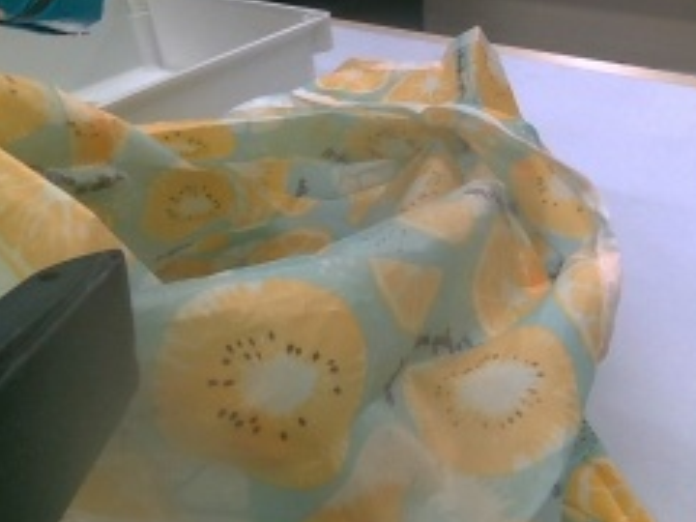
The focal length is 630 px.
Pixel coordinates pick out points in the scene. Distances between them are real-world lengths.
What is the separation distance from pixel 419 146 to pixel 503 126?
0.035m

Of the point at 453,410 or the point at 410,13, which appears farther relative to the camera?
the point at 410,13

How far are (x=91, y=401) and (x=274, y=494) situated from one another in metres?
0.061

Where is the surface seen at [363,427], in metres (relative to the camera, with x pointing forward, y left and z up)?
(0.142, -0.004, -0.037)

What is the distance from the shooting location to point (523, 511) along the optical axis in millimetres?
138

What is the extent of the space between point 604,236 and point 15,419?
0.610 feet

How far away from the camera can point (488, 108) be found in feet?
0.836

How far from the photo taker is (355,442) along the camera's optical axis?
0.139 m

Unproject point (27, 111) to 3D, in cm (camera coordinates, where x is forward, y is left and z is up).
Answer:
(18.9, 9.5, 4.5)

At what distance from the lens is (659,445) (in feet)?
0.727

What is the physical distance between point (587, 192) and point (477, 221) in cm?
5.9

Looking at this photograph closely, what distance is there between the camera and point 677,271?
0.288m

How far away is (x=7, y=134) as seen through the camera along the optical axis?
18.6 cm

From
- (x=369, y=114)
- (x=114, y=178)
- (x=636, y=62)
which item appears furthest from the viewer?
(x=636, y=62)

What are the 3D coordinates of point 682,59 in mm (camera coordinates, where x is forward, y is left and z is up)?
(1394, -775, 466)

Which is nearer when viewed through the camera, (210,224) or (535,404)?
(535,404)

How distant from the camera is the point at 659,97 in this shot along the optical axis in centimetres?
42.2

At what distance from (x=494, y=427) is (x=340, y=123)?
149mm

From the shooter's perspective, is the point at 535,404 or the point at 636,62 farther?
the point at 636,62

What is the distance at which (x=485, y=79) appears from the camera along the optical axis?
0.260 meters

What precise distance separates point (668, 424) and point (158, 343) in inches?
7.84

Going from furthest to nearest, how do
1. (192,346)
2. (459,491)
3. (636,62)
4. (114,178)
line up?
(636,62) → (114,178) → (459,491) → (192,346)

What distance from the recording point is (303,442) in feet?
0.414
